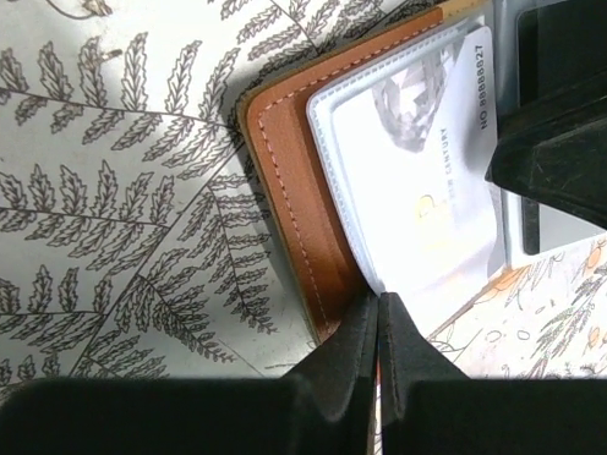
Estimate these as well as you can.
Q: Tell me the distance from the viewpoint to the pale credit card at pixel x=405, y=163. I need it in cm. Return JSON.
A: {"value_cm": 13.3}
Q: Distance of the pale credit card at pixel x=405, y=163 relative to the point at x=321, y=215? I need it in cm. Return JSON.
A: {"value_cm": 2.6}
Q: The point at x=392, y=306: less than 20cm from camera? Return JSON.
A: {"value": true}
